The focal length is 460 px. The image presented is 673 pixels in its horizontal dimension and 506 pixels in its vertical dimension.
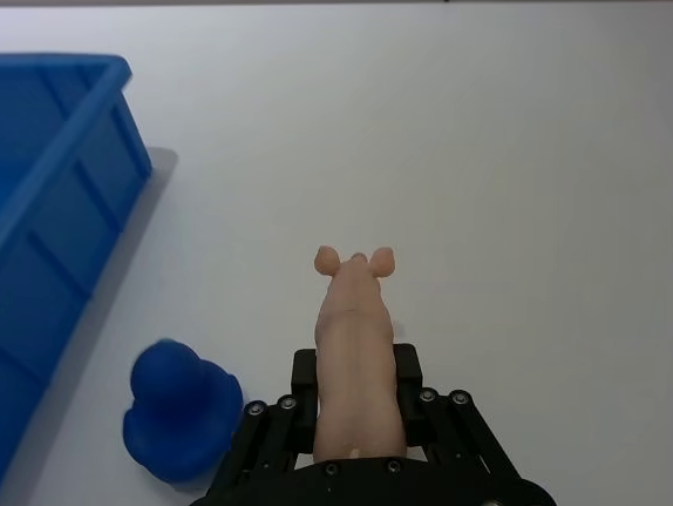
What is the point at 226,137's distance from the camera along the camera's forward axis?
0.326m

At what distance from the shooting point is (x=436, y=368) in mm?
212

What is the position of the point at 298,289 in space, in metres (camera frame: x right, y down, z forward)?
(-0.020, 0.019, 0.244)

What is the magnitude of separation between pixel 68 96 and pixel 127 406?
0.605ft

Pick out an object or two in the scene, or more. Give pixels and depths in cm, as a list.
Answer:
- pale pink doll (354, 338): 15.7 cm

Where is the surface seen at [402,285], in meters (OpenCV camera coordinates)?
(0.035, 0.017, 0.242)

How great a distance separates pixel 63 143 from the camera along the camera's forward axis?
21.0cm

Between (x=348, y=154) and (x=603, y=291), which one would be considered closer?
(x=603, y=291)

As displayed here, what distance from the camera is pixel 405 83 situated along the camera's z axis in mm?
357

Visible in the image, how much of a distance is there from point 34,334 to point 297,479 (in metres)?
0.154

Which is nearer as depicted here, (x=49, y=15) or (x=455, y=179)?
(x=455, y=179)

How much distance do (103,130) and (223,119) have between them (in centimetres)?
10.7

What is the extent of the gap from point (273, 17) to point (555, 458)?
1.376 feet

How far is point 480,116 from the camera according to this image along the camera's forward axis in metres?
0.329

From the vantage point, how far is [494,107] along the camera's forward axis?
335 millimetres

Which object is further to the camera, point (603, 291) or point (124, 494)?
point (603, 291)

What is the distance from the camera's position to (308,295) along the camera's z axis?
24.1cm

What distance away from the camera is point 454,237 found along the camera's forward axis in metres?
0.261
